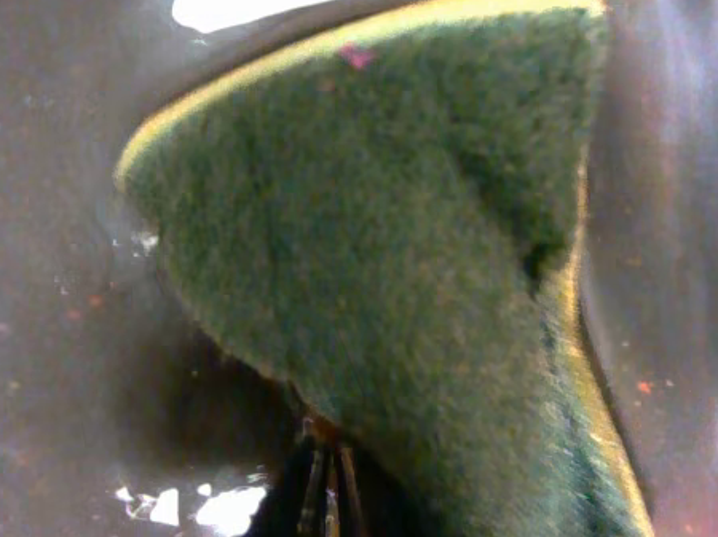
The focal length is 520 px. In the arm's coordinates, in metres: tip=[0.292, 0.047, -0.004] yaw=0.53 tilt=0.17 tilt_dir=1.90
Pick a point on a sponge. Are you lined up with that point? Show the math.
Sponge: pixel (355, 180)
Going straight down, the gripper lands at: (328, 452)
Gap right in the picture ≈ 0.004 m
Gap up in the picture ≈ 0.051 m
Picture right, in the arm's axes = (cos(yaw), sin(yaw)) = (cos(0.53), sin(0.53)) = (0.863, 0.506)
Picture up, in the arm's axes = (-sin(yaw), cos(yaw)) = (-0.506, 0.863)
Move = gap right × picture right + gap up × picture up = 0.004 × (0.863, 0.506) + 0.051 × (-0.506, 0.863) = (-0.022, 0.046) m
Target = tip + move = (0.292, 0.047) + (-0.022, 0.046) = (0.270, 0.093) m
Distance to move = √((-0.022)² + 0.046²) = 0.051 m
Lined up (within 0.02 m)? 0.051 ≥ 0.02, so no
